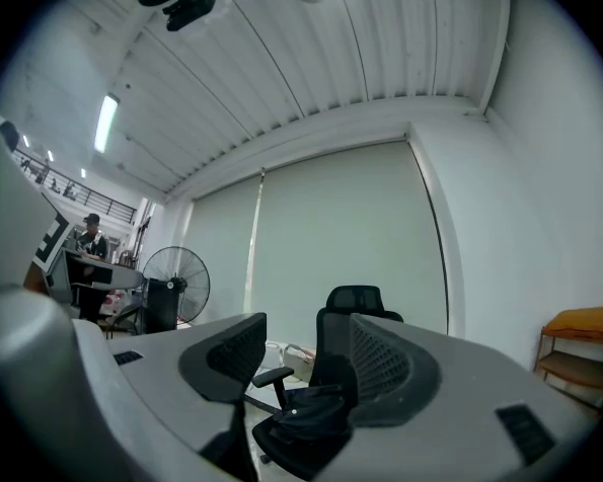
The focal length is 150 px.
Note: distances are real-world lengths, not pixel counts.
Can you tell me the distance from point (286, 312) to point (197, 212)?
251.9 cm

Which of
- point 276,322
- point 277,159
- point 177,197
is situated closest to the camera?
point 276,322

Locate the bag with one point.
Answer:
(304, 411)

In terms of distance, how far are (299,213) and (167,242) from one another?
2727 mm

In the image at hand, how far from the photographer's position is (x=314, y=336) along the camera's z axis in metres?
1.191

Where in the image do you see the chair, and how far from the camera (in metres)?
[354, 304], 0.906 metres

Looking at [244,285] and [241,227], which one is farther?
[241,227]

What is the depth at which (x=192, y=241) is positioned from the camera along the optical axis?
93.46 inches

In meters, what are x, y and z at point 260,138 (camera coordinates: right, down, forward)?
(-0.567, -1.419, 1.849)

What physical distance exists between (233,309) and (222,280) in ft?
1.312

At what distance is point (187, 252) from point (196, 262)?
0.472ft

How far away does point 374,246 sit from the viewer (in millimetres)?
1221

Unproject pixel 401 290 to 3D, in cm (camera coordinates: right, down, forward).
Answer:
(78.3, 38.9, 104.3)

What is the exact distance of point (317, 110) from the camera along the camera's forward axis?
150.1 cm

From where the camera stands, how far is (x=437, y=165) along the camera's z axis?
950 mm

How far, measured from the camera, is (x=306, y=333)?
4.029ft

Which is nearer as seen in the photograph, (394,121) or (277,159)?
(394,121)

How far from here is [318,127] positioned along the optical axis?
4.959 feet

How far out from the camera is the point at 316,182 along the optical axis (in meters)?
1.645
